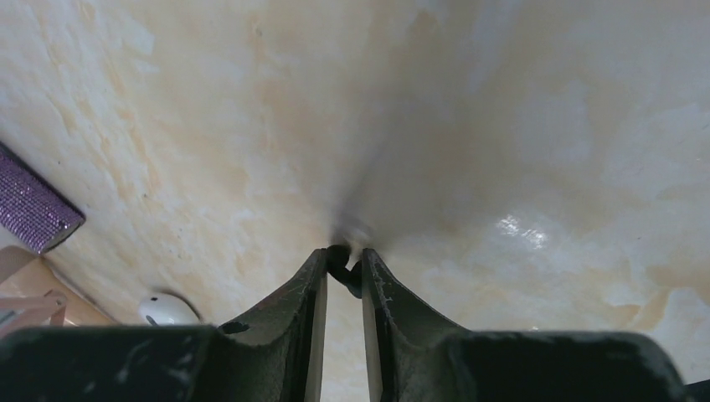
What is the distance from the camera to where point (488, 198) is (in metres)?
0.118

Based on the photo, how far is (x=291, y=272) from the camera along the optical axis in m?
0.197

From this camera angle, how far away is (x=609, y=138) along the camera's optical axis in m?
0.092

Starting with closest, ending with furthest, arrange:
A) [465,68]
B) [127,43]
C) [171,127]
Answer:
[465,68] → [127,43] → [171,127]

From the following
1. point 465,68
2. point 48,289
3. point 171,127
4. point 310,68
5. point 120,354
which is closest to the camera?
point 120,354

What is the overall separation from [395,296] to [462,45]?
0.220 feet

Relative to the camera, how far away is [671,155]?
3.46 inches

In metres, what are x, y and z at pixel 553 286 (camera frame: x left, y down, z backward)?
(-0.070, 0.029, -0.127)

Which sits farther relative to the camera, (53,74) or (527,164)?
(53,74)

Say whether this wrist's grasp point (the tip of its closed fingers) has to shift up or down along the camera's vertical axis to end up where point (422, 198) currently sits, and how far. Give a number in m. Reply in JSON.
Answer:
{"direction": "up", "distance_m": 0.022}

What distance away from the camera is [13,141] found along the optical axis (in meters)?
0.253

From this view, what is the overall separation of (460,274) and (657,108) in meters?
0.084

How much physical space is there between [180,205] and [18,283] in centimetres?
32.3

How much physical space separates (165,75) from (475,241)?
0.458ft

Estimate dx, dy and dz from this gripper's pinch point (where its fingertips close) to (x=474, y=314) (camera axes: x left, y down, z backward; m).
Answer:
(-0.055, 0.027, -0.005)

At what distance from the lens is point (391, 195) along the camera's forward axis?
5.28 inches

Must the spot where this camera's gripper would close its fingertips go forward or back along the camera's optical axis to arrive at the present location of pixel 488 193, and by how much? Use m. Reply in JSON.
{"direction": "back", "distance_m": 0.032}

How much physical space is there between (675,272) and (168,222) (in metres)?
0.242

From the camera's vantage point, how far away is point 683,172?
0.089 m

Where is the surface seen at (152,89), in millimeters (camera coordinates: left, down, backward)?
(88, -50, -156)

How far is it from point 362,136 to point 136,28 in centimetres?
9.9

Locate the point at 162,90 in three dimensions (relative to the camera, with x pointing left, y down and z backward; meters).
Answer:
(0.082, -0.049, -0.153)

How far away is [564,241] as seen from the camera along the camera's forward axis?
11.5 centimetres

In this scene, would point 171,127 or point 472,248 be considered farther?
point 171,127

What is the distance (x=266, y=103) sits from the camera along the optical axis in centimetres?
13.3

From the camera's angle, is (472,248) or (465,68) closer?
(465,68)

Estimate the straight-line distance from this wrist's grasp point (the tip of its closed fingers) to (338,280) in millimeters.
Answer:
39
